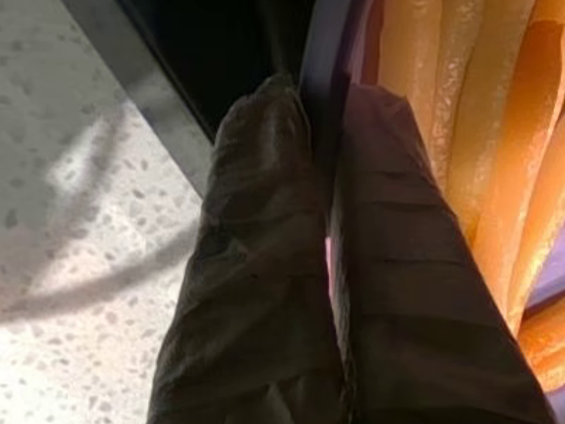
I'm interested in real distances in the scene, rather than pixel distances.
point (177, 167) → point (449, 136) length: 9.8 cm
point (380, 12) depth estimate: 13.6 cm
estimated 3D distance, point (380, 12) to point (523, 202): 4.3 cm
